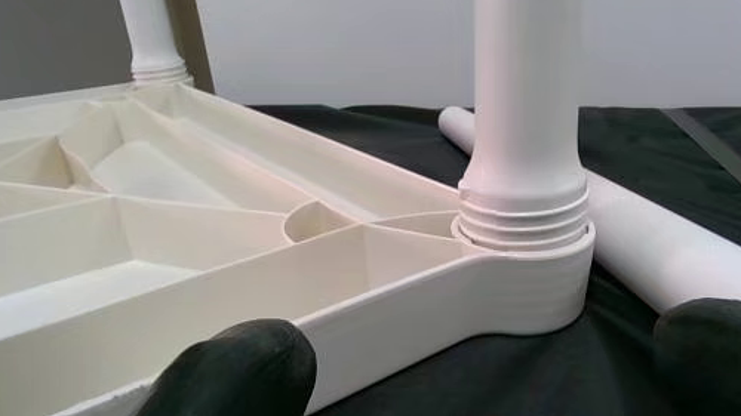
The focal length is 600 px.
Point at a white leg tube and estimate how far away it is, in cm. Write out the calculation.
Location: (156, 59)
Endpoints: (123, 14), (166, 5)
Apparent size = √((166 − 123)² + (14 − 5)²) = 44 px
True size ≈ 3.5 cm
Distance = focal length × true size / apparent size = 600 × 3.5 / 44 = 47.7 cm
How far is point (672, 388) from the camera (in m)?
0.10
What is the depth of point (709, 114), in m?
0.52
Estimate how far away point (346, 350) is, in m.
0.18
